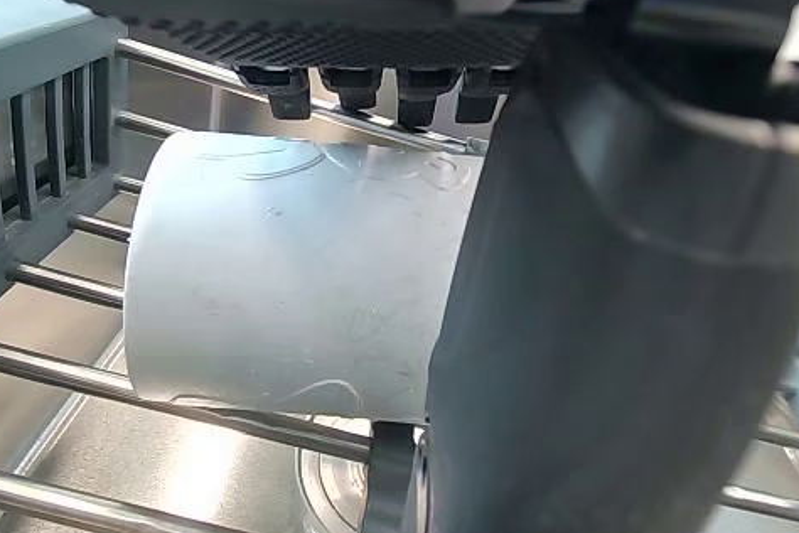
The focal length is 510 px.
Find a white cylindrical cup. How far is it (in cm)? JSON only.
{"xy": [289, 284], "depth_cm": 10.5}
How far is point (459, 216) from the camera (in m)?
0.109
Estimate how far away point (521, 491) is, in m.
0.062
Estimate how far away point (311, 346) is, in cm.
10.5
